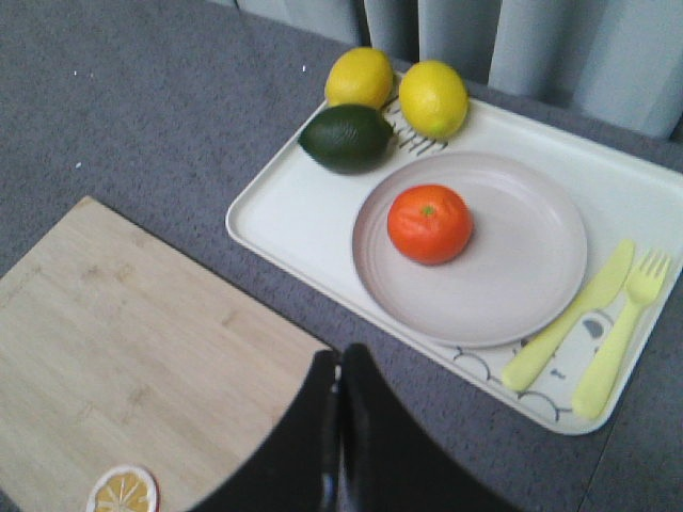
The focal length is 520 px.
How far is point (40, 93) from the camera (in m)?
0.679
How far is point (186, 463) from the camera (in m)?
0.408
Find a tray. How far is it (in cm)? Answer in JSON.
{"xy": [297, 203], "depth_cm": 52.8}
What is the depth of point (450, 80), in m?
0.501
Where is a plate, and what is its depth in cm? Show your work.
Location: (515, 276)
Edges: (352, 250), (586, 250)
Apparent size = 586 - 352 = 234 px
Real size ≈ 19.7 cm
Depth = focal length × real size / apparent size = 520 × 19.7 / 234 = 43.8 cm
